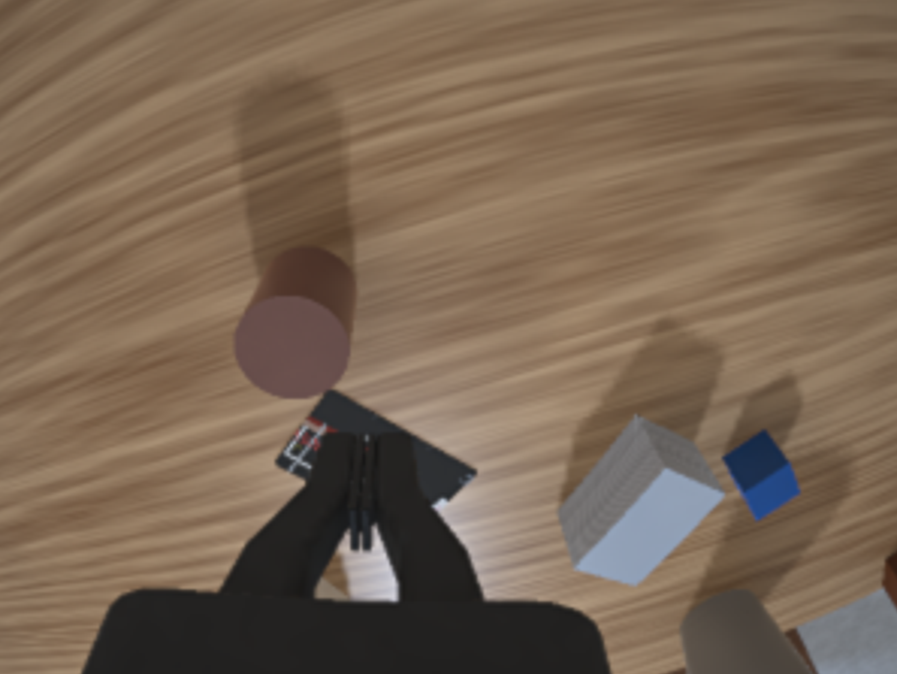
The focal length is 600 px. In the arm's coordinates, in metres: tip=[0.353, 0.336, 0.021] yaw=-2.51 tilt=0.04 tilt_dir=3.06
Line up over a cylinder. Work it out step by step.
Cylinder: pixel (297, 324)
Going straight down, the gripper lands at: (376, 294)
Offset right in the picture ≈ -0.025 m
Offset up in the picture ≈ 0.011 m (as if seen from straight overhead; perspective puts the point's pixel below the landing spot)
Picture right, in the arm's axes = (cos(yaw), sin(yaw)) = (cos(-2.51), sin(-2.51)) = (-0.807, -0.590)
Picture up, in the arm's axes = (-sin(yaw), cos(yaw)) = (0.590, -0.807)
Move = offset right × picture right + offset up × picture up = -0.025 × (-0.807, -0.590) + 0.011 × (0.590, -0.807) = (0.027, 0.006) m
Goal = tip + move = (0.353, 0.336) + (0.027, 0.006) = (0.380, 0.342) m
Length of the move = √(0.027² + 0.006²) = 0.028 m
Lined up to begin with (within 0.02 m)? 0.028 ≥ 0.02, so no
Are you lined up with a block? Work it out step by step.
Block: pixel (638, 503)
Going straight down, the gripper lands at: (376, 294)
Offset right in the picture ≈ 0.116 m
Offset up in the picture ≈ -0.081 m
Picture right, in the arm's axes = (cos(yaw), sin(yaw)) = (cos(-2.51), sin(-2.51)) = (-0.807, -0.590)
Picture up, in the arm's axes = (-sin(yaw), cos(yaw)) = (0.590, -0.807)
Move = offset right × picture right + offset up × picture up = 0.116 × (-0.807, -0.590) + (-0.081) × (0.590, -0.807) = (-0.141, -0.003) m
Goal = tip + move = (0.353, 0.336) + (-0.141, -0.003) = (0.212, 0.333) m
Length of the move = √((-0.141)² + (-0.003)²) = 0.141 m
Lined up (within 0.02 m)? 0.141 ≥ 0.02, so no
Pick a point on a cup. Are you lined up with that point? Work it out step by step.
Cup: pixel (741, 672)
Going straight down, the gripper lands at: (376, 294)
Offset right in the picture ≈ 0.219 m
Offset up in the picture ≈ -0.214 m
Picture right, in the arm's axes = (cos(yaw), sin(yaw)) = (cos(-2.51), sin(-2.51)) = (-0.807, -0.590)
Picture up, in the arm's axes = (-sin(yaw), cos(yaw)) = (0.590, -0.807)
Move = offset right × picture right + offset up × picture up = 0.219 × (-0.807, -0.590) + (-0.214) × (0.590, -0.807) = (-0.303, 0.043) m
Goal = tip + move = (0.353, 0.336) + (-0.303, 0.043) = (0.050, 0.379) m
Length of the move = √((-0.303)² + 0.043²) = 0.306 m
Lined up (within 0.02 m)? 0.306 ≥ 0.02, so no
